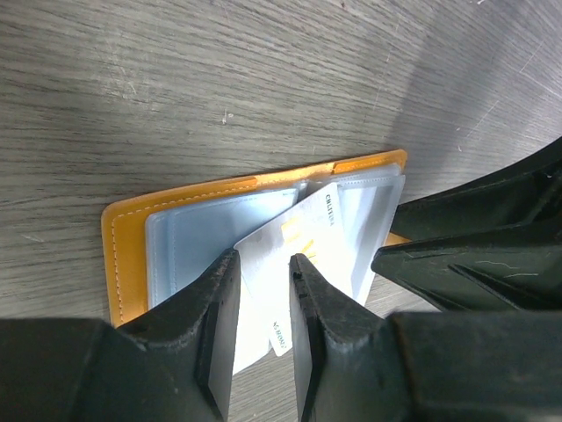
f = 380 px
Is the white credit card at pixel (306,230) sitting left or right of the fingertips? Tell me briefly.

Right, no doubt.

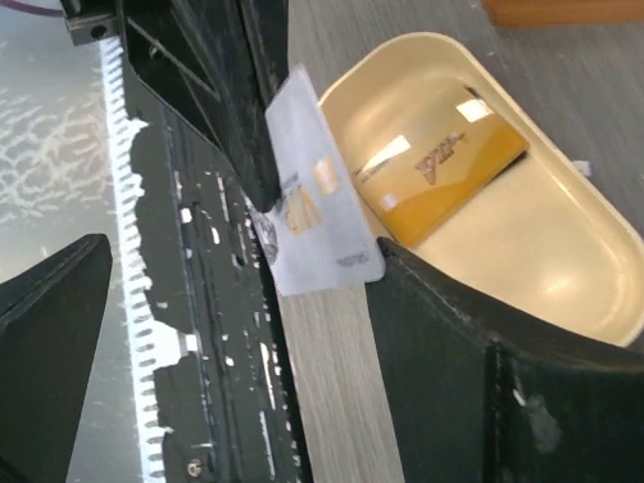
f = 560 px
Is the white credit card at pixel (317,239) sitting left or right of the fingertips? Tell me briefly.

Right, no doubt.

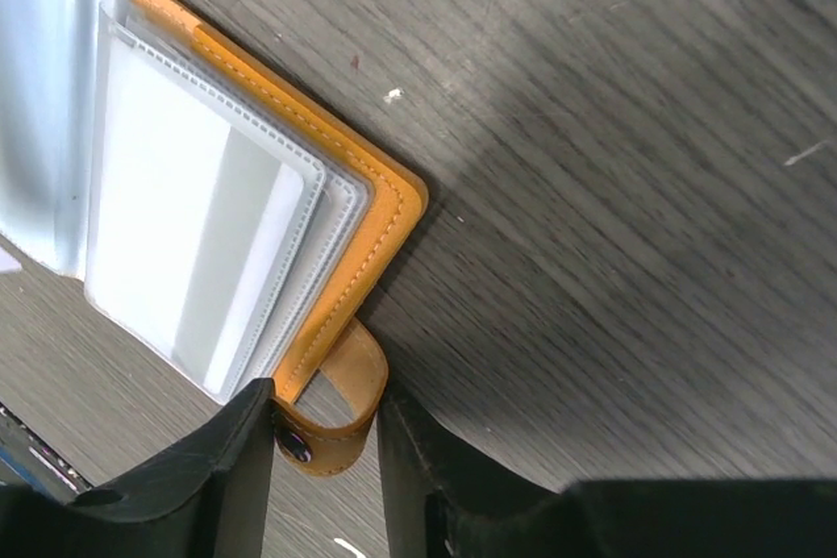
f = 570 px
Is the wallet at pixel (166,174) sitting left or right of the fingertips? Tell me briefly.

Left, no doubt.

